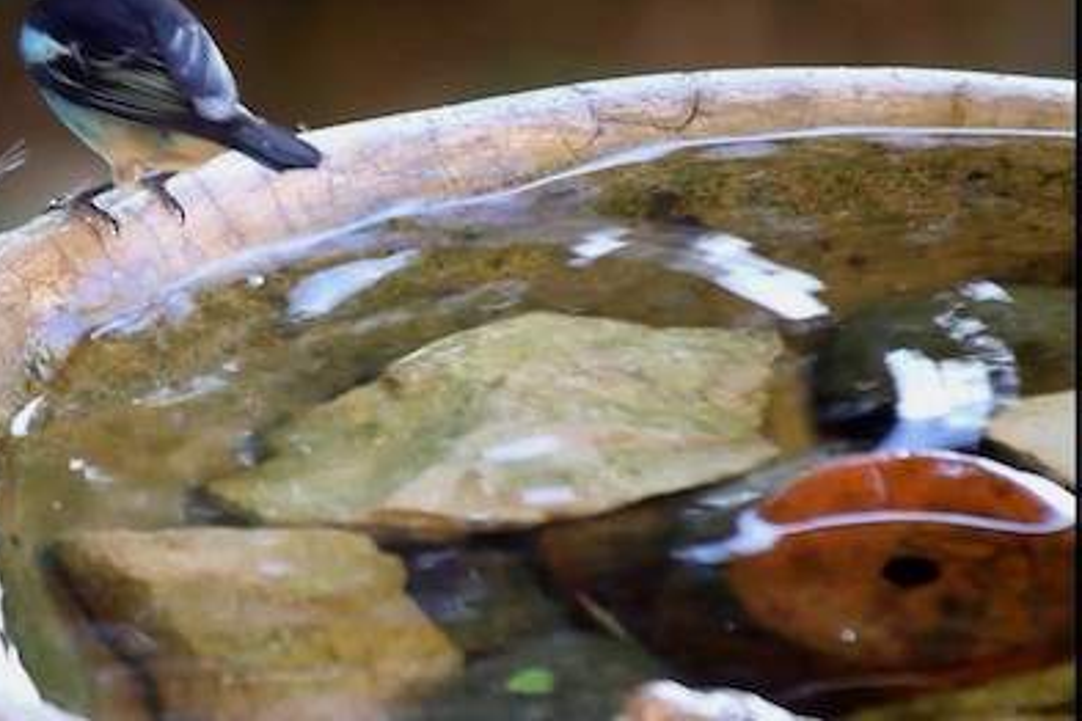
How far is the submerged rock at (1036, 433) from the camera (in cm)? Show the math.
Endpoints: (1071, 389), (1071, 488)
True size ≈ 3.0 cm
Size in pixels = 488 - 389 = 99 px
Focal length ≈ 19210 px
Distance = focal length * true size / size in pixels = 19210 * 3.0 / 99 = 582.1 cm
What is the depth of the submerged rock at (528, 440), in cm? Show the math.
Endpoints: (208, 484), (777, 383)
True size ≈ 17.7 cm
Size in pixels = sqrt((777 - 208)^2 + (484 - 383)^2) = 578 px
Distance = focal length * true size / size in pixels = 19210 * 17.7 / 578 = 588.3 cm
